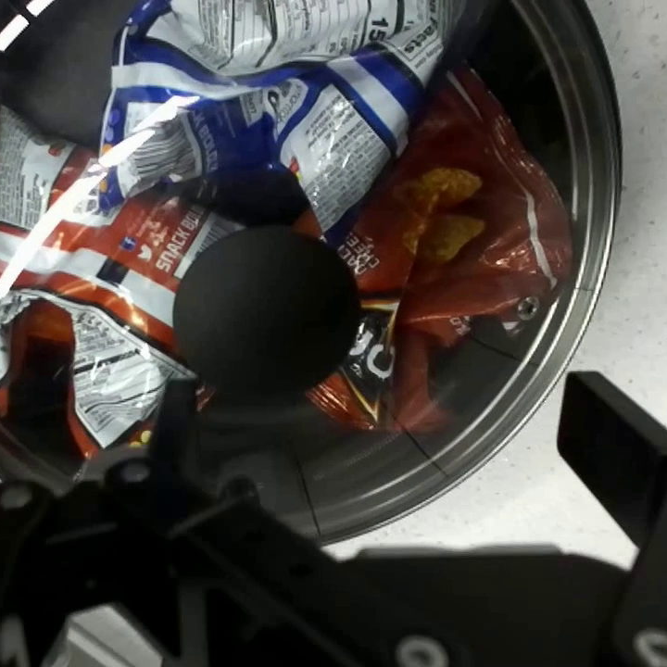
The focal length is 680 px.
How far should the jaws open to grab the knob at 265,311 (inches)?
2.4
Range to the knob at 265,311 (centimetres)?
21.5
